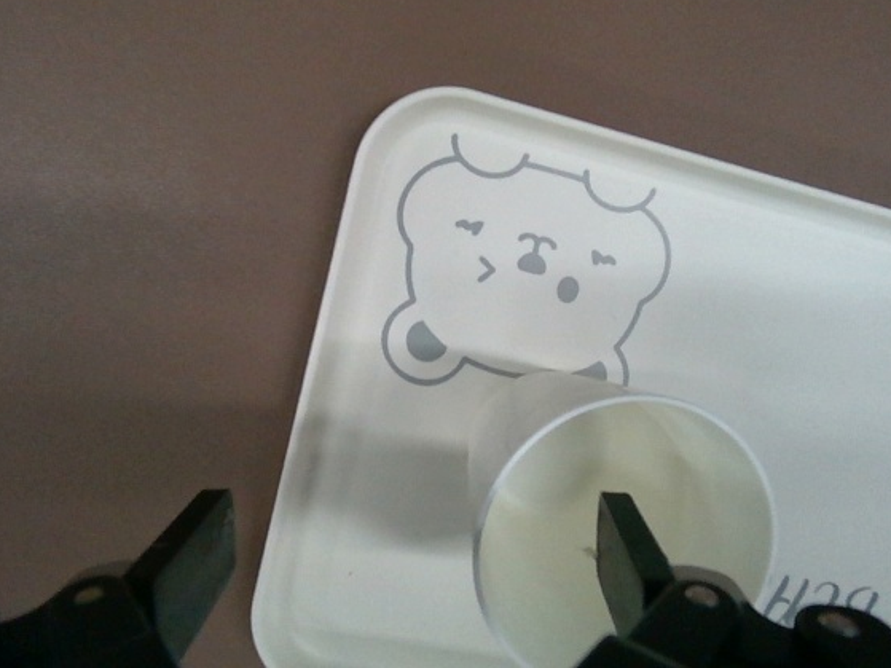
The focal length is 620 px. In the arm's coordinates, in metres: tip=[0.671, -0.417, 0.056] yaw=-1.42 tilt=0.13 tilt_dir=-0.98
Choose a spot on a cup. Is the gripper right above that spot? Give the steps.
Cup: pixel (577, 541)
Going straight down, the gripper lands at: (406, 457)
Offset right in the picture ~ 0.059 m
Offset up in the picture ~ -0.029 m
Picture right, in the arm's axes = (cos(yaw), sin(yaw)) = (cos(-1.42), sin(-1.42)) = (0.150, -0.989)
Picture up, in the arm's axes = (-sin(yaw), cos(yaw)) = (0.989, 0.150)
Move = offset right * picture right + offset up * picture up = 0.059 * (0.150, -0.989) + (-0.029) * (0.989, 0.150) = (-0.020, -0.063) m
Target = tip + move = (0.671, -0.417) + (-0.020, -0.063) = (0.651, -0.480) m
Length of the move = sqrt((-0.020)**2 + (-0.063)**2) = 0.066 m
Lined up (within 0.02 m)? 0.066 >= 0.02, so no
